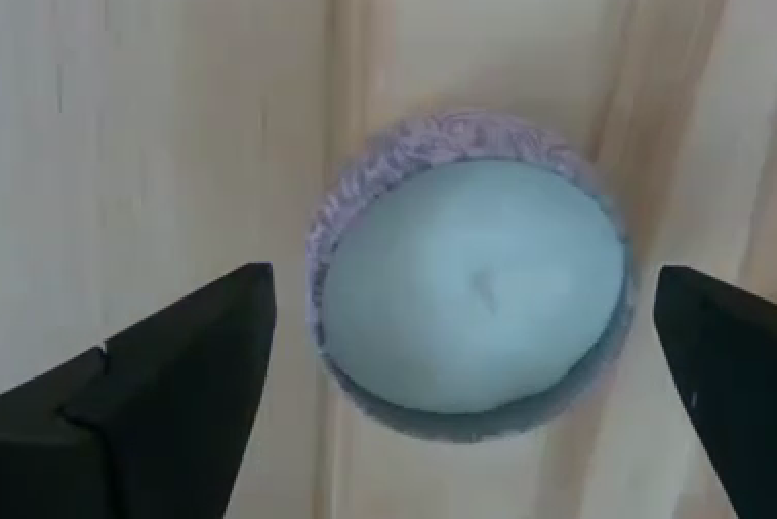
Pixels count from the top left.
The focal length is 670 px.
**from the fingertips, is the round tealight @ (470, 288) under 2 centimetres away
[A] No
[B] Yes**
B

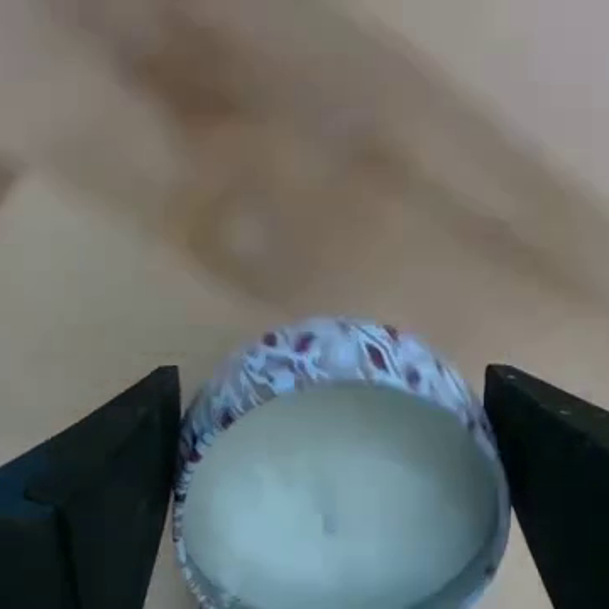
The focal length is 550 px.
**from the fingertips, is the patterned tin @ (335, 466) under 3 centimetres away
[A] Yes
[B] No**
A

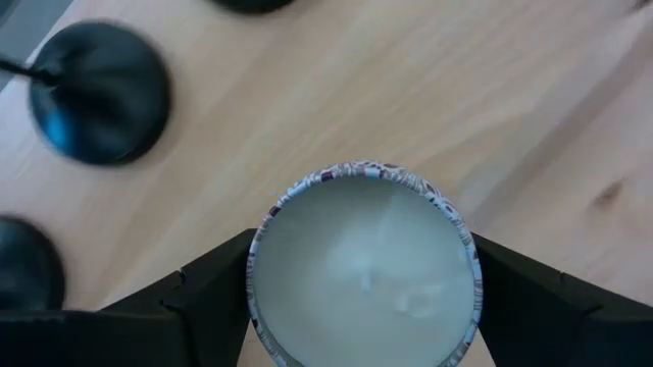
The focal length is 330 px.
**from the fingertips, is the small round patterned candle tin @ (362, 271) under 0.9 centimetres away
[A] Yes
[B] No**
B

